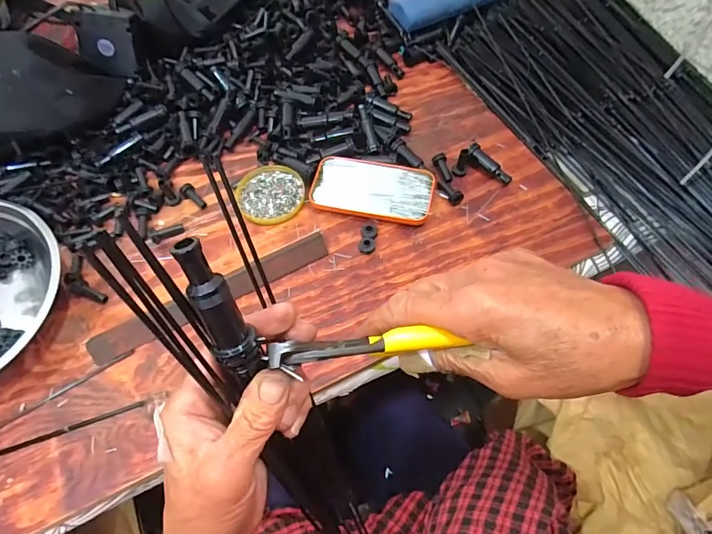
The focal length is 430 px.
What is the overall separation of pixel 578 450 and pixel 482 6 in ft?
2.257

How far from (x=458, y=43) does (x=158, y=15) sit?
0.440 metres

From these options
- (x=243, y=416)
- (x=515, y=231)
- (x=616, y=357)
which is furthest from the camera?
(x=515, y=231)

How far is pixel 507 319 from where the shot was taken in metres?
0.209

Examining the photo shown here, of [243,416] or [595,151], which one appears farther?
[595,151]

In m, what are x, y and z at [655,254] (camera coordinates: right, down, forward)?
(0.356, -0.015, 0.517)

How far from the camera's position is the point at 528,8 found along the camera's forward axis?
0.633 m

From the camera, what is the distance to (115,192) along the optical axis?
551mm

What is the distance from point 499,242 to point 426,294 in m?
0.305

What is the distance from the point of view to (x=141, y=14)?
59.6 centimetres

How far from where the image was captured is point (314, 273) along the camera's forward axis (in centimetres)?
49.4

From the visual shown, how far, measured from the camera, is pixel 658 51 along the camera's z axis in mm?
559

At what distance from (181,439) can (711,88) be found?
0.700 meters

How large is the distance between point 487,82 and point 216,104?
0.388m

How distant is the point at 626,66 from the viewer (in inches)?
22.11

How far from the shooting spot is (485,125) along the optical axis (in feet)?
1.963

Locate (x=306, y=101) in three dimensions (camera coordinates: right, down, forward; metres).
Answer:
(-0.070, -0.232, 0.608)

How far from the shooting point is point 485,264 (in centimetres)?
23.4

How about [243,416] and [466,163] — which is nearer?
[243,416]

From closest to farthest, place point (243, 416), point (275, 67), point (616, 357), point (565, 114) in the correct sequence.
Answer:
point (616, 357)
point (243, 416)
point (565, 114)
point (275, 67)

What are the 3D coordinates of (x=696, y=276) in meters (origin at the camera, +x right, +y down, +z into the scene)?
(0.388, 0.010, 0.495)

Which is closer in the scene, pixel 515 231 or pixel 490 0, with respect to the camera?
pixel 515 231

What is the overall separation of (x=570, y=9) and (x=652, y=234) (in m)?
0.341
